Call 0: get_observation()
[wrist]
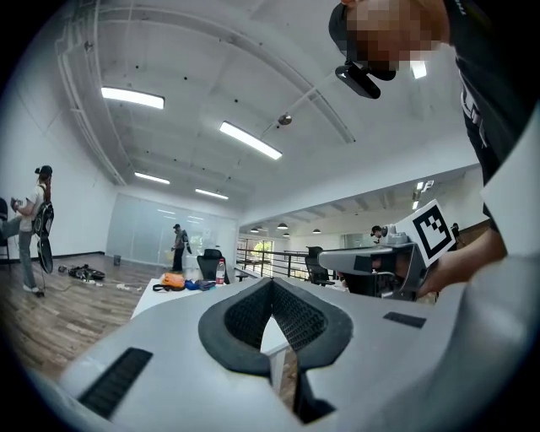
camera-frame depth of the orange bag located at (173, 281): 0.66 metres
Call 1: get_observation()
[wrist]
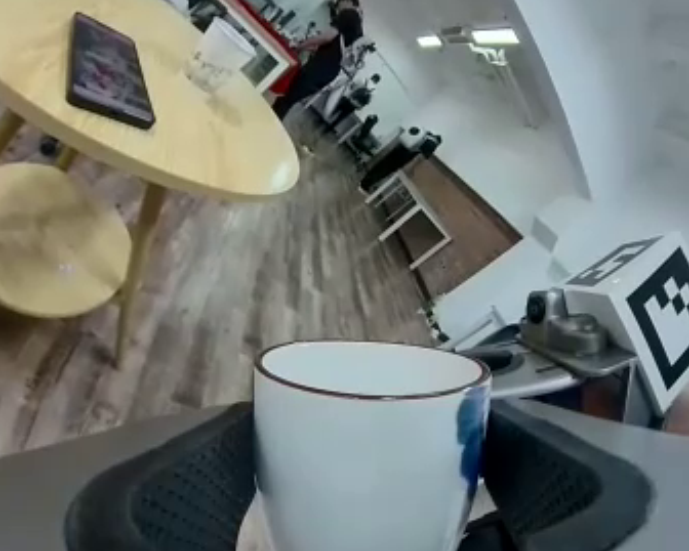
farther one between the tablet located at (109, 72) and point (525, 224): Point (525, 224)
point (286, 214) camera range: 2.20 metres
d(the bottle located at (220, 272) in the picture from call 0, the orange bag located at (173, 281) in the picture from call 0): 0.34 metres
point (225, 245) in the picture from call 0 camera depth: 5.58 metres
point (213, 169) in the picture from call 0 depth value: 4.40 metres
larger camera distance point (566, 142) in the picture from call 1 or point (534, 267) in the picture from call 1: Point (534, 267) in the picture from call 1
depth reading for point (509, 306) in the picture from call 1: 2.68 metres
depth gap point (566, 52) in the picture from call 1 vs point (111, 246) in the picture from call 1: 0.96 metres
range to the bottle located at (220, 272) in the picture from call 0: 0.89 metres
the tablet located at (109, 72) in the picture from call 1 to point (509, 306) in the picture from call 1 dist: 3.07 metres
